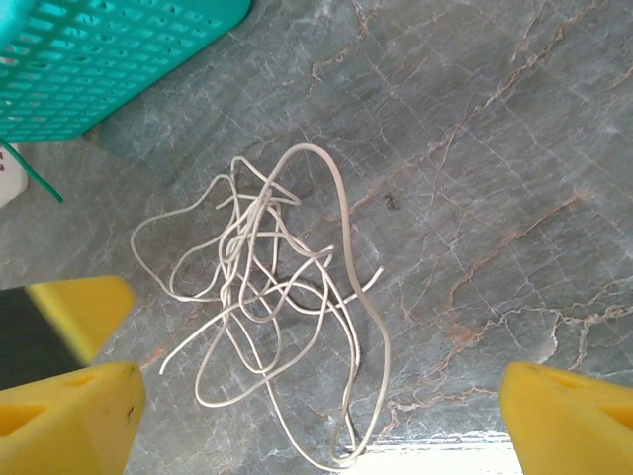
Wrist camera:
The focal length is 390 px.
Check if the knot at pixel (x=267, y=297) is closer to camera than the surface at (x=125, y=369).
No
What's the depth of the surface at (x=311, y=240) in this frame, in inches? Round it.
8
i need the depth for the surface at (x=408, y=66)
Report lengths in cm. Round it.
17
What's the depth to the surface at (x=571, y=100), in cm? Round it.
14
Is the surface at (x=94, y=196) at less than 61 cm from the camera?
Yes
